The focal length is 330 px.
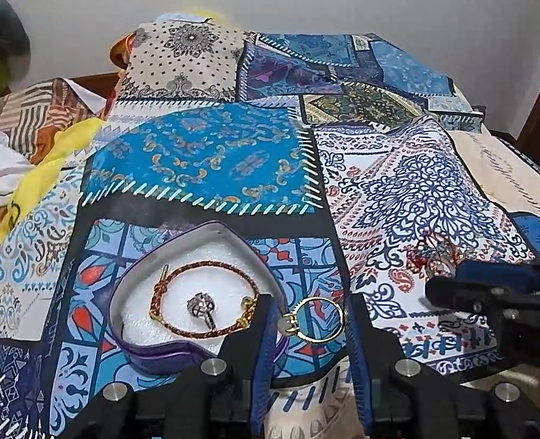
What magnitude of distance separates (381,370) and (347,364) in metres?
0.080

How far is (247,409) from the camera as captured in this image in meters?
0.069

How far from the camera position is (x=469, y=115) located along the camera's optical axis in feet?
1.894

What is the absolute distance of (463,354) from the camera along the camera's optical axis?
5.38 inches

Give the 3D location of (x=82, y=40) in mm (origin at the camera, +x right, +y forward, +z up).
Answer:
(-899, 1190, 814)

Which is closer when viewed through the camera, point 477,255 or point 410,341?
point 410,341

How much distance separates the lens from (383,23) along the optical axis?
133.2 centimetres

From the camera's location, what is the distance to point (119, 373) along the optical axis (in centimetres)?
16.6

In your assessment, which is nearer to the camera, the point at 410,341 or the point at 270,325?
the point at 270,325

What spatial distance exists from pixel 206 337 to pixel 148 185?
0.499 feet

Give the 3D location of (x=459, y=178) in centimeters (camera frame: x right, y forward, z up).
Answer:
(17.2, 26.6, 3.8)

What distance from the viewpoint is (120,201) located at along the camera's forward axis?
0.251m

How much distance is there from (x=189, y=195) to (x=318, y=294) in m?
0.135

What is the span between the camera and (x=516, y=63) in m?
1.471

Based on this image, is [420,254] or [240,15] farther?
[240,15]

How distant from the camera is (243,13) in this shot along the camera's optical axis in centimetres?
125.8

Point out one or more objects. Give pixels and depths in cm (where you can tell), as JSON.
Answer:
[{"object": "patchwork cloth", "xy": [204, 161], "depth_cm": 31.7}, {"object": "gold ring", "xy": [320, 318]}, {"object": "silver ring", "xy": [203, 307]}, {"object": "purple heart-shaped box", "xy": [183, 290], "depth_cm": 18.7}]

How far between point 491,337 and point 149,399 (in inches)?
6.70
